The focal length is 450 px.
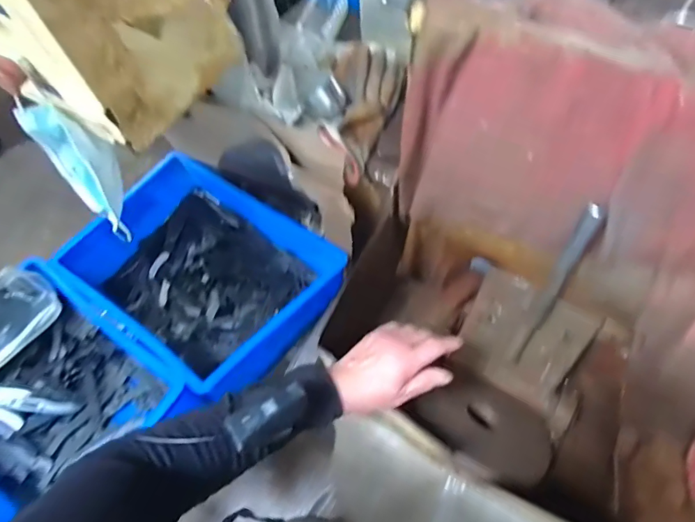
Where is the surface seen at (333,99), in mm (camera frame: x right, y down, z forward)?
(-18, -222, 619)

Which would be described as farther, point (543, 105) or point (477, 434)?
point (477, 434)

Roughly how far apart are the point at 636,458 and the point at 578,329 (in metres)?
0.178

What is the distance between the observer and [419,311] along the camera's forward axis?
2.579 ft

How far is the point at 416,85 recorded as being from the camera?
55.2 centimetres

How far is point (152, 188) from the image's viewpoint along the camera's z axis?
2.787ft

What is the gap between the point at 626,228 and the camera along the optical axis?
45.8 centimetres

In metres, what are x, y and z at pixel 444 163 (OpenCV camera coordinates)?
(0.116, -0.116, 0.532)

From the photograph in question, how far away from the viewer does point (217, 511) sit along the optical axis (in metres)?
1.252

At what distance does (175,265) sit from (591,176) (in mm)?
698

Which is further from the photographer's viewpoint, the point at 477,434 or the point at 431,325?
the point at 431,325

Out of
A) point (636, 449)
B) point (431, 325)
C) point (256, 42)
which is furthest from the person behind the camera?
point (431, 325)

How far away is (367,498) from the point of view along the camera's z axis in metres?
0.652

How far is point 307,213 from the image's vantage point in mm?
854

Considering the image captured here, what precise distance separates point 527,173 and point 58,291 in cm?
76.7

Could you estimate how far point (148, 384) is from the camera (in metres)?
0.780

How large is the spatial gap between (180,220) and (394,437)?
1.886 ft

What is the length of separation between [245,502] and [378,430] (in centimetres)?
84.5

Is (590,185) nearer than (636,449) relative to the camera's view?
Yes

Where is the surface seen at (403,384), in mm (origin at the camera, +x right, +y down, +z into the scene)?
(59, 130, 469)

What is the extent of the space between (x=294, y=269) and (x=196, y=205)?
0.796ft

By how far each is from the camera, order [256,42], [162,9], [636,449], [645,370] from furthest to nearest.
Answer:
[256,42]
[636,449]
[645,370]
[162,9]

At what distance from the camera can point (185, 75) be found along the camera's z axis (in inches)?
20.19
